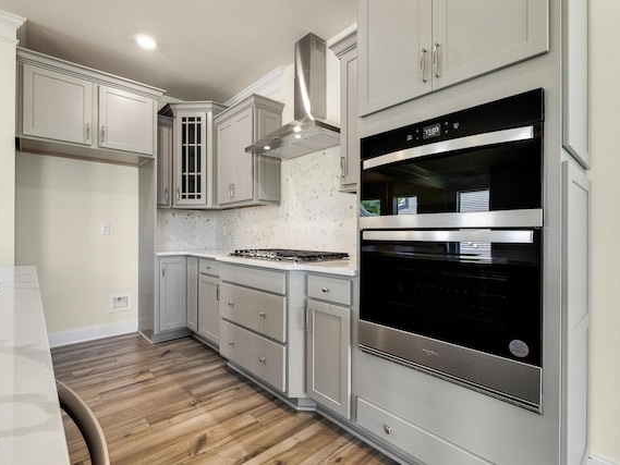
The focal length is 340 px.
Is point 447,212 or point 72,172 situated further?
point 72,172

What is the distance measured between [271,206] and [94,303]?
2.06m

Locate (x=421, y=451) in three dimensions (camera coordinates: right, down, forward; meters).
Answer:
(0.48, 0.95, 1.47)

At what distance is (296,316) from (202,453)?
842 mm

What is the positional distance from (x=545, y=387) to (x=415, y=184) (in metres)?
0.88

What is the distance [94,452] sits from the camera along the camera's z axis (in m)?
0.41

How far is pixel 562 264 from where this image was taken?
1.12 meters

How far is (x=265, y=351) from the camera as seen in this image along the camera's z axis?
224cm

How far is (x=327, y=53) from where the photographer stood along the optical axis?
2.86m

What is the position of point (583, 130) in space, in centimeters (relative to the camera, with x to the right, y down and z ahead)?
(113, -42, 140)

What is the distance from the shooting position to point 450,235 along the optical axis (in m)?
1.35

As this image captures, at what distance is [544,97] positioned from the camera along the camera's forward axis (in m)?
1.16

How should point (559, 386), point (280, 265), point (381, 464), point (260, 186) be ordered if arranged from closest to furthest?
point (559, 386)
point (381, 464)
point (280, 265)
point (260, 186)

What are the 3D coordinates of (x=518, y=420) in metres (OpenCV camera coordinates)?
(0.74, 0.67, 1.21)

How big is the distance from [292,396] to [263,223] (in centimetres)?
189

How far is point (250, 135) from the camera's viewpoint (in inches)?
125

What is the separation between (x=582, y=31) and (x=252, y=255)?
2218 mm

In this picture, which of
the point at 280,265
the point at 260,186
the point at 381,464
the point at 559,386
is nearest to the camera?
the point at 559,386

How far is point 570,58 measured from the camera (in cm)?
117

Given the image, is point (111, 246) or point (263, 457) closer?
point (263, 457)

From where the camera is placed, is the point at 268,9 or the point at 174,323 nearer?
the point at 268,9

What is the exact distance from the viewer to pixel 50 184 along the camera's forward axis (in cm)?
320

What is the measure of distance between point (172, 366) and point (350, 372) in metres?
1.71
